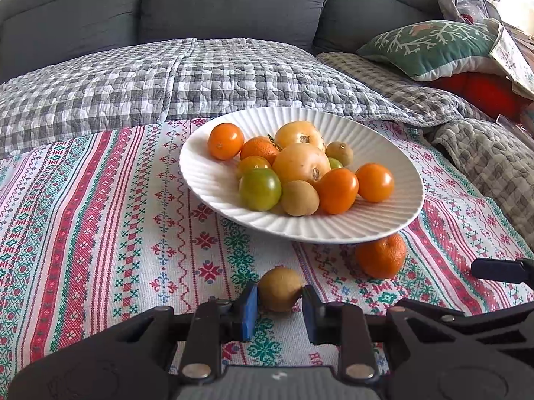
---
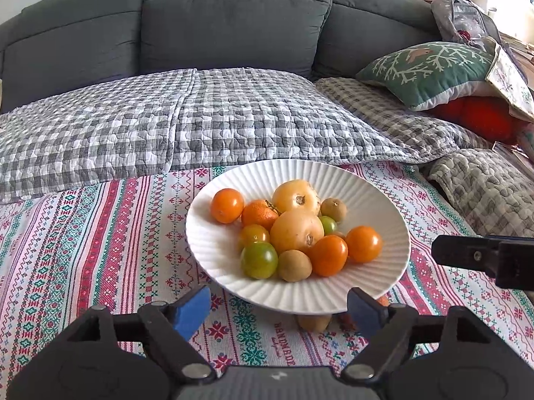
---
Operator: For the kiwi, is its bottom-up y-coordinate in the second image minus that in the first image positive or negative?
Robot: negative
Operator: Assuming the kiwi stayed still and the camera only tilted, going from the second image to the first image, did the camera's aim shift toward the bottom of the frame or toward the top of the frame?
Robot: toward the bottom of the frame
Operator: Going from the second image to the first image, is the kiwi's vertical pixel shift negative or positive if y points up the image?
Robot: positive
